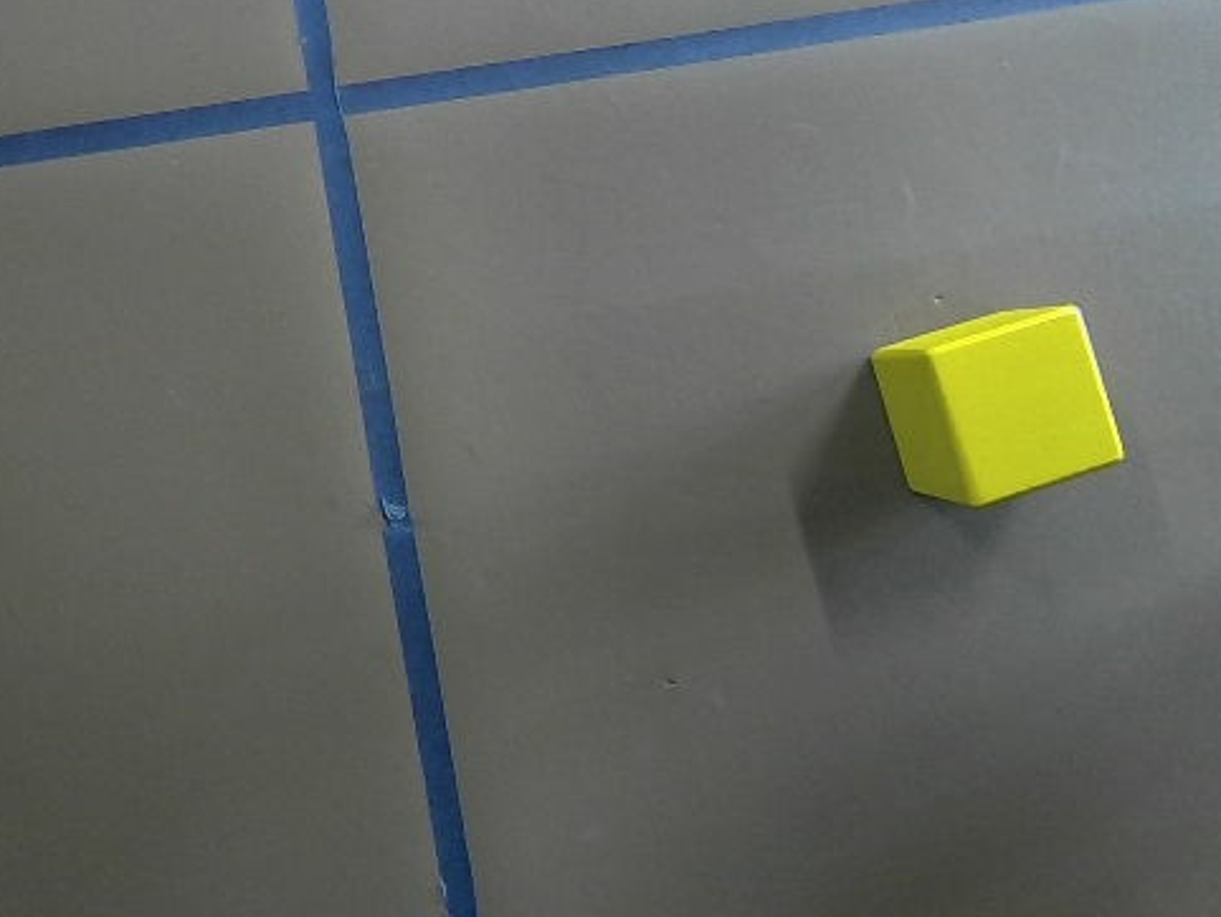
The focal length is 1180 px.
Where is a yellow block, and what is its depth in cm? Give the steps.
Position in the image: (999, 406)
Endpoints: (892, 439), (1100, 375)
Size in pixels = sqrt((1100 - 892)^2 + (439 - 375)^2) = 218 px
True size ≈ 6.7 cm
Depth = focal length * true size / size in pixels = 1180 * 6.7 / 218 = 36.3 cm
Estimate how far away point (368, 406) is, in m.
0.375
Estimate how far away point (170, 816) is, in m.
0.361
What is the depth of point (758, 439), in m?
0.388
